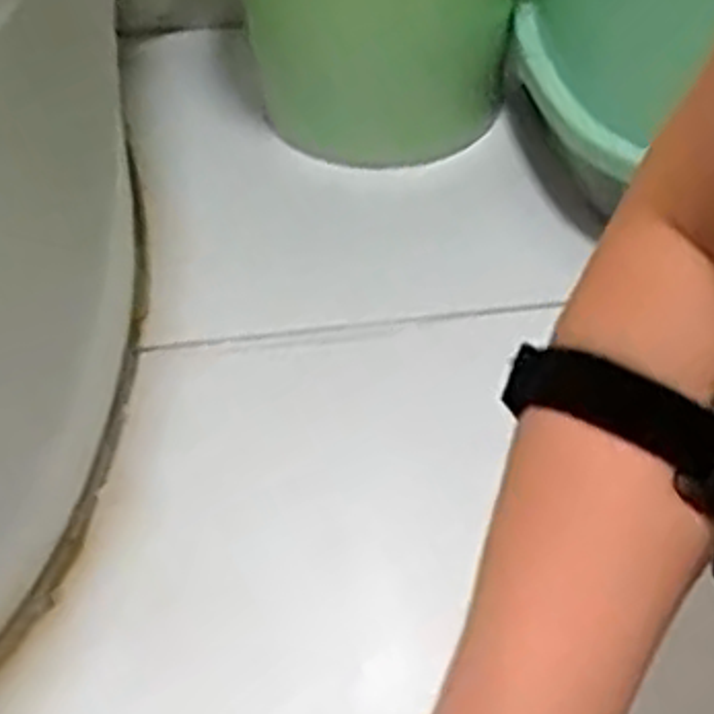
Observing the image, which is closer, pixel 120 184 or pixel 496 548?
pixel 496 548

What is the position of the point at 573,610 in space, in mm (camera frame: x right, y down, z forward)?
(63, 73, 350)

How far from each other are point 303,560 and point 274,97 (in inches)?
13.52

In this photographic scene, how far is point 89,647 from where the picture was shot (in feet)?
1.983

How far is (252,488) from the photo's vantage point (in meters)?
0.678

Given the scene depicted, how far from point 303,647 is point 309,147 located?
0.417 meters

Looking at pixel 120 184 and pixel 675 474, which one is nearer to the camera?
pixel 675 474

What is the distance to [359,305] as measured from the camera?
0.762m

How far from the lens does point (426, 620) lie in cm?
63.7

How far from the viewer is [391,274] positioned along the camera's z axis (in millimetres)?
777

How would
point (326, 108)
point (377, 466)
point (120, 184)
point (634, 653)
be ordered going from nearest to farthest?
point (634, 653)
point (377, 466)
point (120, 184)
point (326, 108)

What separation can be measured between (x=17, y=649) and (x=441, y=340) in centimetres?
29.8

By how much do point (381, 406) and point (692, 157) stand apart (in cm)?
38.0

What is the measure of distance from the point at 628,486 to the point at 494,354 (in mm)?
385

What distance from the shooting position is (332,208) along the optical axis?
82.0cm

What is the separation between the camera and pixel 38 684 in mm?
587

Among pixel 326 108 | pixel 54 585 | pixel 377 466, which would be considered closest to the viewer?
pixel 54 585

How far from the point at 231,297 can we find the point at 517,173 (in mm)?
216

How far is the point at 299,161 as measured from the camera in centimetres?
86.7

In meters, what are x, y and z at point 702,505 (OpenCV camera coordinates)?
(0.104, 0.045, 0.359)

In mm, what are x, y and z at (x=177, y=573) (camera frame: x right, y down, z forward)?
(-91, 111, 637)

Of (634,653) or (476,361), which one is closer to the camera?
(634,653)

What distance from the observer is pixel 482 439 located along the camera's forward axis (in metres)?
0.704
